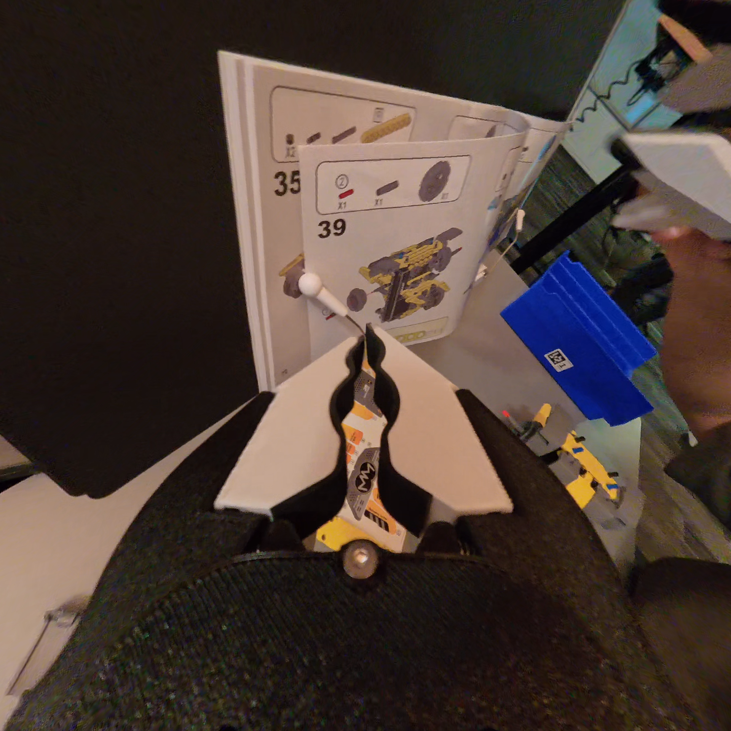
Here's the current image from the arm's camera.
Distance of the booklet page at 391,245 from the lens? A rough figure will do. 6 in
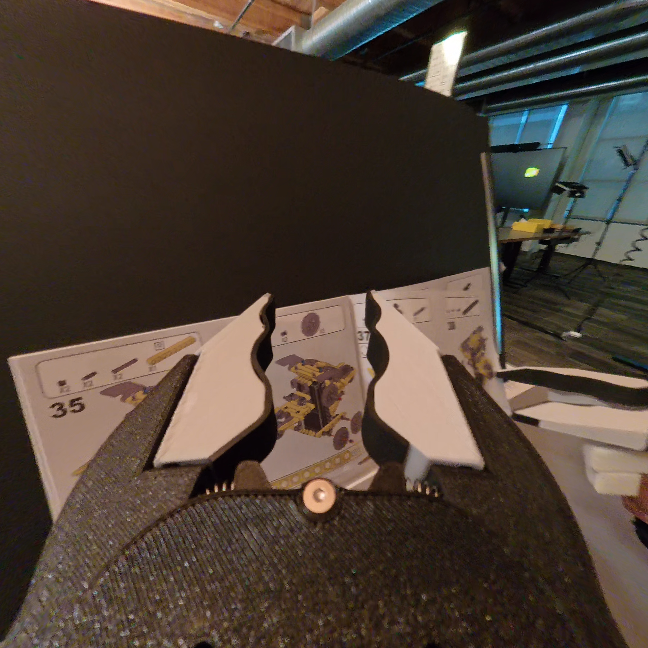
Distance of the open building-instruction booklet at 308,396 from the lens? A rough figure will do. 7 in
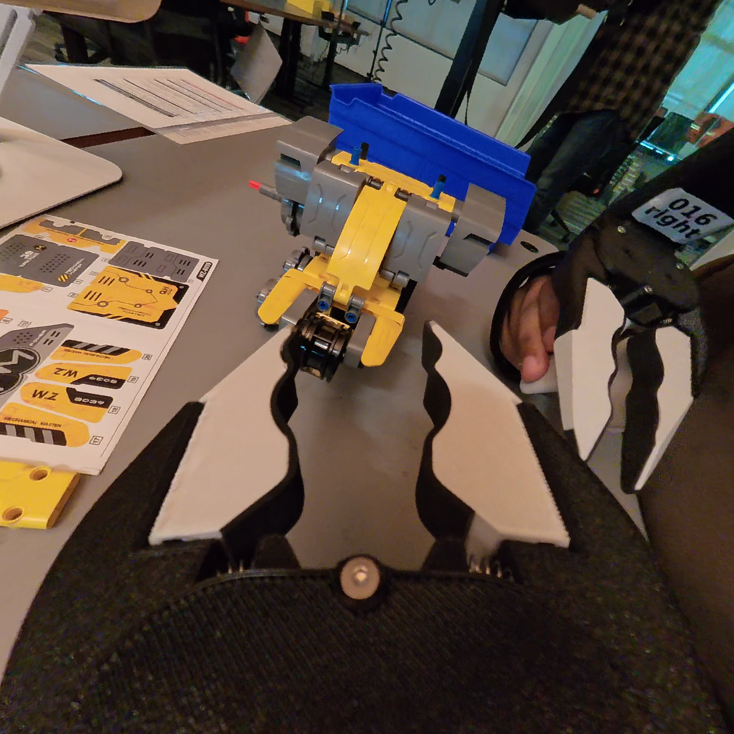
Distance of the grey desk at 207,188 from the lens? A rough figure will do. 14 in
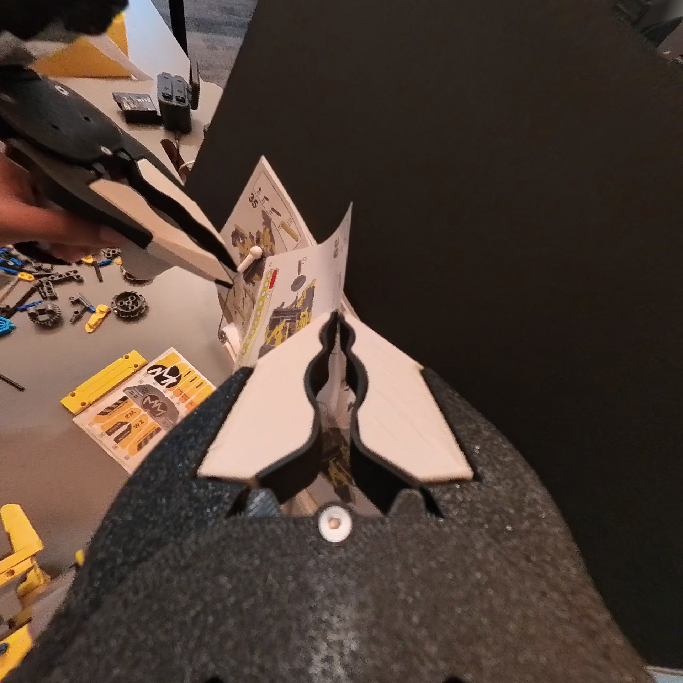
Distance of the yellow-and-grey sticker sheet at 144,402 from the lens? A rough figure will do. 14 in
